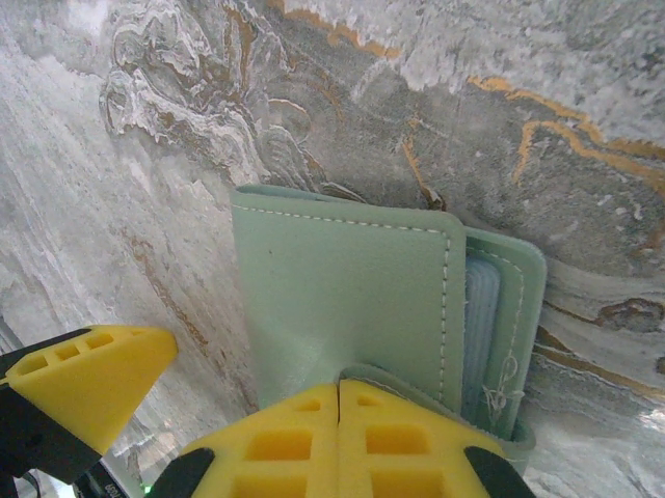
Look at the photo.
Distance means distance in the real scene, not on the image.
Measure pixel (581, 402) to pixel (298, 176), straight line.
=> 8.6 cm.
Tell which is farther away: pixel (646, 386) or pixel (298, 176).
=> Pixel (298, 176).
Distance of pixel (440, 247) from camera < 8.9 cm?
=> Yes.
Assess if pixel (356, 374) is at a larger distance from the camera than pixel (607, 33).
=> Yes.
